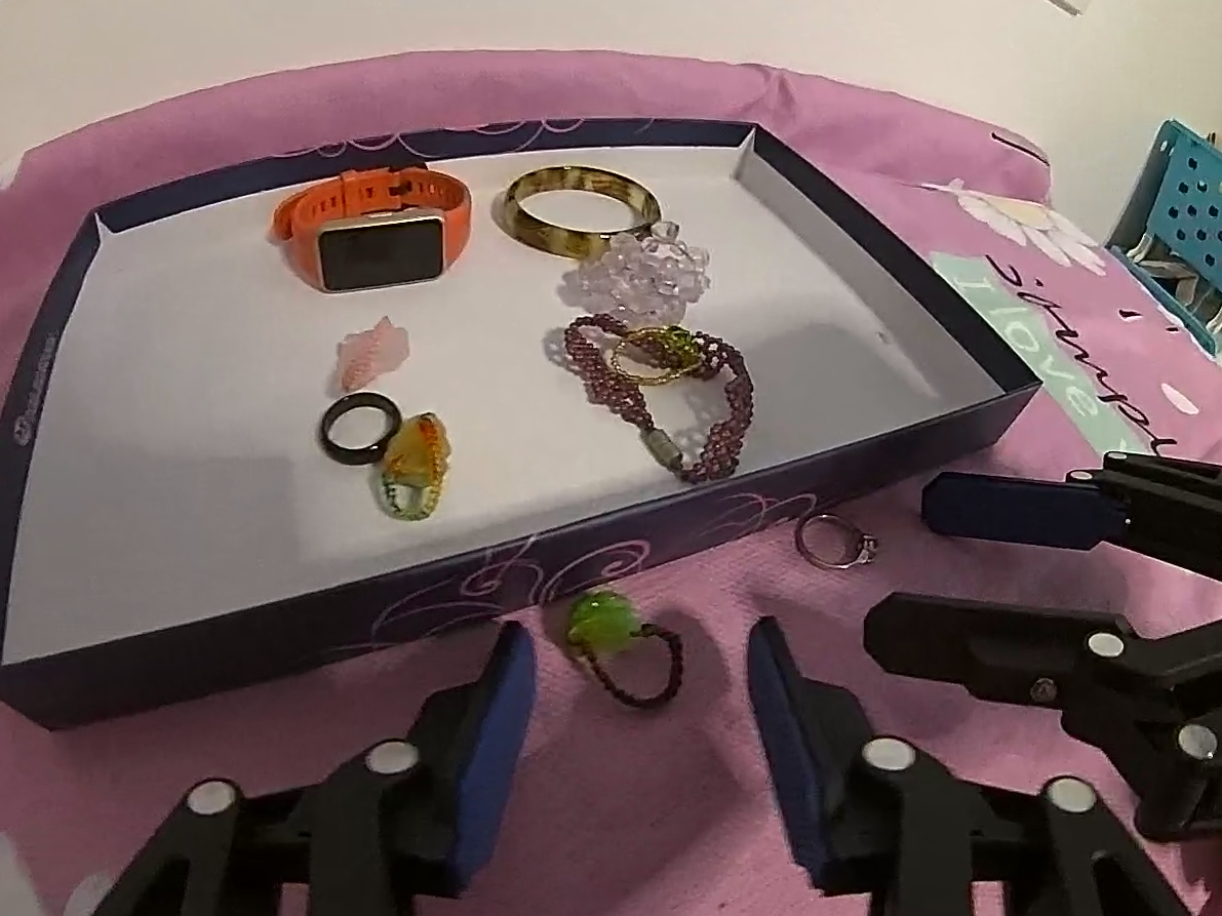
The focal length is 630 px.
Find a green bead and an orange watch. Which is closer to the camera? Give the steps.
Green bead: pixel (602, 628), depth ≈ 12.5 cm
Orange watch: pixel (363, 229), depth ≈ 17.1 cm
Compare the depths: 12.5 < 17.1
Closer to the camera: green bead
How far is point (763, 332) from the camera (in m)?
0.210
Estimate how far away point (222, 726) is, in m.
0.102
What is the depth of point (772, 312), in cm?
21.9
